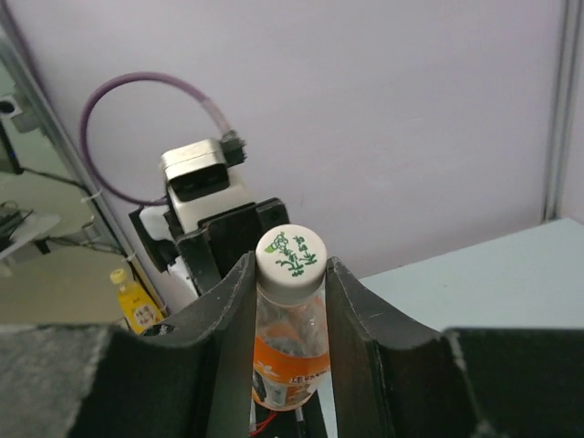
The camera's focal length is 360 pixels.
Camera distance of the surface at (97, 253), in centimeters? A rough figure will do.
The surface at (97, 253) sits about 79 cm away.

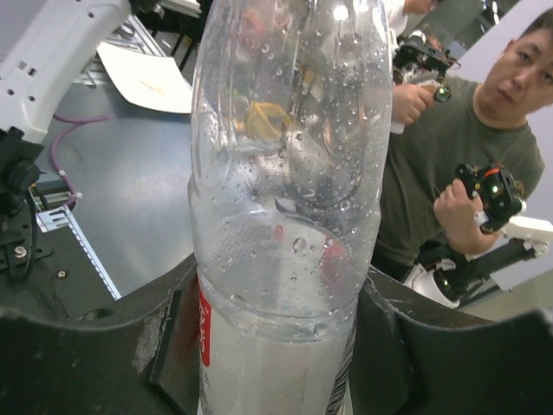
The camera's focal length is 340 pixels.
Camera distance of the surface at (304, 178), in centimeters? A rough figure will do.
The surface at (304, 178) sits about 8 cm away.

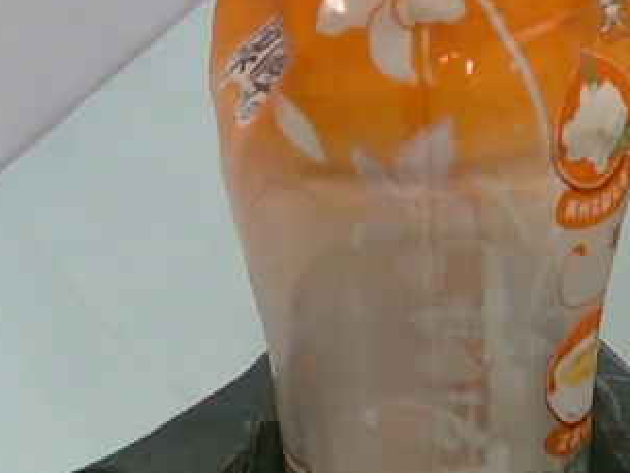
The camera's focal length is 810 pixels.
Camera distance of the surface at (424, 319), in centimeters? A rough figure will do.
The surface at (424, 319) sits about 8 cm away.

